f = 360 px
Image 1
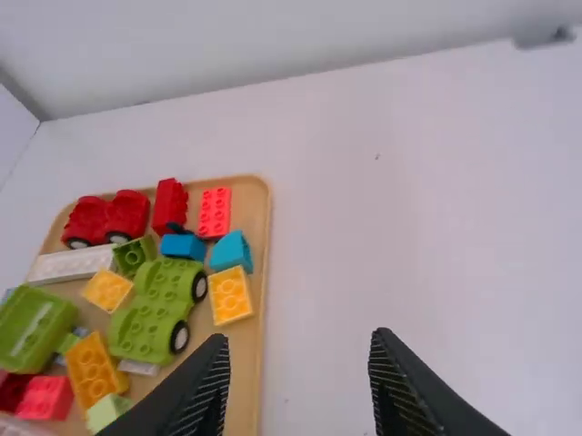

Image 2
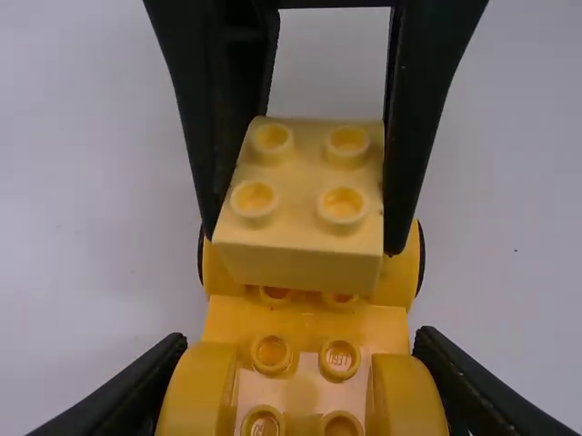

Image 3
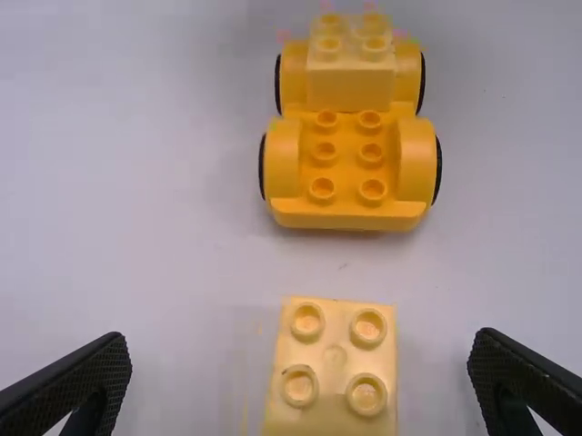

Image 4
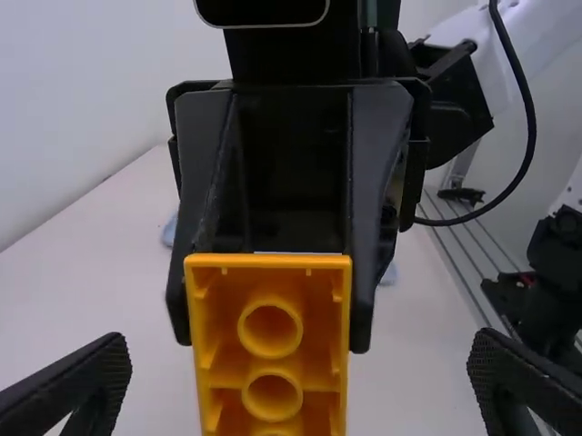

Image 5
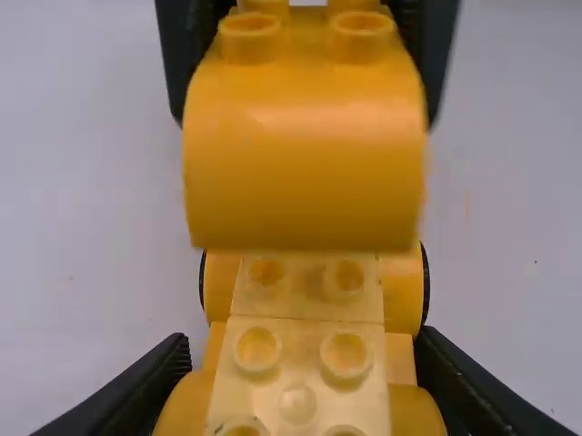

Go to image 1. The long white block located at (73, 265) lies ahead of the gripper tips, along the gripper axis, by 9.6 in.
